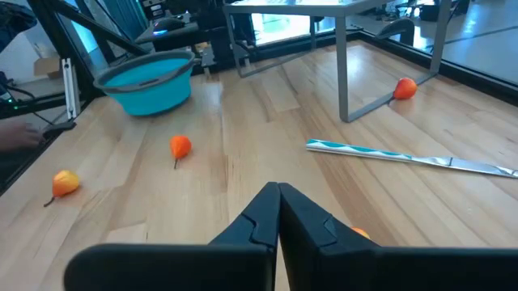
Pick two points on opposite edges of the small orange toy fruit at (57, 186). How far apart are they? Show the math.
Actual span ≈ 2.8 cm
Edge pixels: (53, 178), (63, 196)
Apparent span = √((63 - 53)² + (196 - 178)²) = 21 px
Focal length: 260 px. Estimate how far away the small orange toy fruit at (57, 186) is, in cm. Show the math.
Distance = focal length · actual span / apparent span = 260 · 2.8 / 21 = 34.7 cm
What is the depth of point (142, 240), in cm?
26.7
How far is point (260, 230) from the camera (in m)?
0.07
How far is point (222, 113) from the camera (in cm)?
47.5
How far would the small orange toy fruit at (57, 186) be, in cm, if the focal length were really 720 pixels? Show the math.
Distance = focal length · actual span / apparent span = 720 · 2.8 / 21 = 96.0 cm
